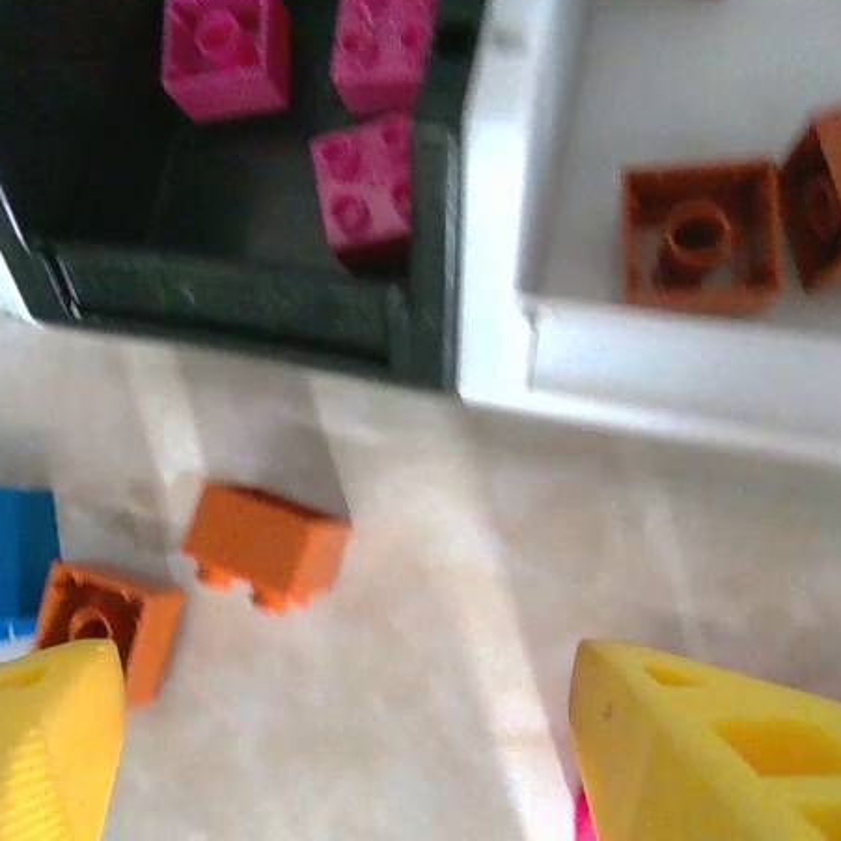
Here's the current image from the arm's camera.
Leave the leftmost of the two items and take the other. Which one gets taken, the pink lego at (224, 47) or the magenta brick at (362, 161)?
=> the magenta brick
Would moving the gripper leftward in the image take it from the pink lego at (224, 47) toward the magenta brick at (362, 161)?
=> no
Would turning the camera left reduce the error in centring the orange lego at (250, 534)?
=> yes
